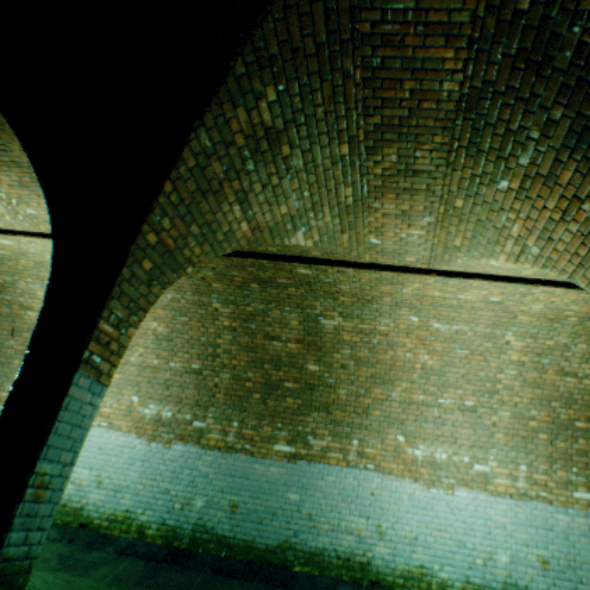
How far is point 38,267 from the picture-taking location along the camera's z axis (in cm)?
869

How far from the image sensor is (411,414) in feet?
25.0

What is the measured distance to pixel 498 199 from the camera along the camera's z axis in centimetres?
430

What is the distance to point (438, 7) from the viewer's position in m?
3.05

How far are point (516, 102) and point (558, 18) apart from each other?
685 millimetres

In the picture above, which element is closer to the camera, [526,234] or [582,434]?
[526,234]

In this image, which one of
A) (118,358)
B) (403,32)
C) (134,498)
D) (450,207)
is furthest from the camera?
(134,498)

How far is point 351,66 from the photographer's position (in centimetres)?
359

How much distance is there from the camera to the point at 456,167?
4.26 meters

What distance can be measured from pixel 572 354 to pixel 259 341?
5284 millimetres

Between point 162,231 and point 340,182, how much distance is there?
74.6 inches

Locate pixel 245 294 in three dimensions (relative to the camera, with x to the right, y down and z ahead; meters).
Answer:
(-0.81, 0.00, 7.80)

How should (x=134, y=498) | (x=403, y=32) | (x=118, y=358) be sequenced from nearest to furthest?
(x=403, y=32)
(x=118, y=358)
(x=134, y=498)

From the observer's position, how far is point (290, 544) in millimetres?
7218

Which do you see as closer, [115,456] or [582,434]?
[582,434]

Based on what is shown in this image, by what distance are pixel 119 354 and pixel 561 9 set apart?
4178 millimetres

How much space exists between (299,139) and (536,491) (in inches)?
259

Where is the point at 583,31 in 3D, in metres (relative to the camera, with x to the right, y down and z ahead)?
(1.85, -1.68, 2.72)

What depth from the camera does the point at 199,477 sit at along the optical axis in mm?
7968

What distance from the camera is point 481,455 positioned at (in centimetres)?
720

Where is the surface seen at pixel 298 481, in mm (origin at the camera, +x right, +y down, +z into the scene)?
(93, 3200, 7615)

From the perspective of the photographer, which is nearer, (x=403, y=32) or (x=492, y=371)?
(x=403, y=32)

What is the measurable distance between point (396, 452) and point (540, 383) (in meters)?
2.68
